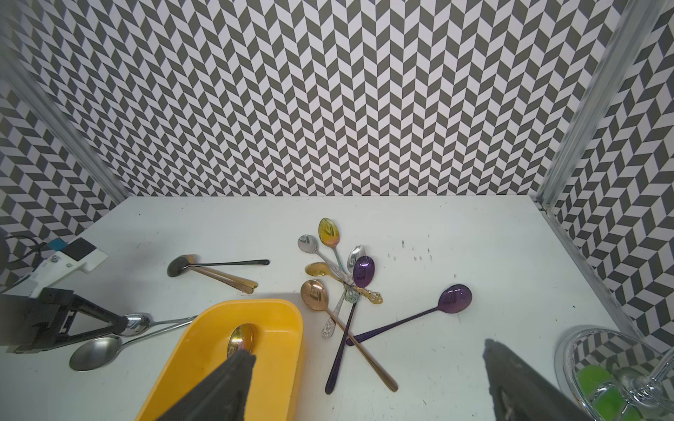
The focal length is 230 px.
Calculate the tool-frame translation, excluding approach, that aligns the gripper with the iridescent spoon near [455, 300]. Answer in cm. Right 16.2 centimeters, down 19.2 centimeters
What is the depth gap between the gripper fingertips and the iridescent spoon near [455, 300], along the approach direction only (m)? About 0.225 meters
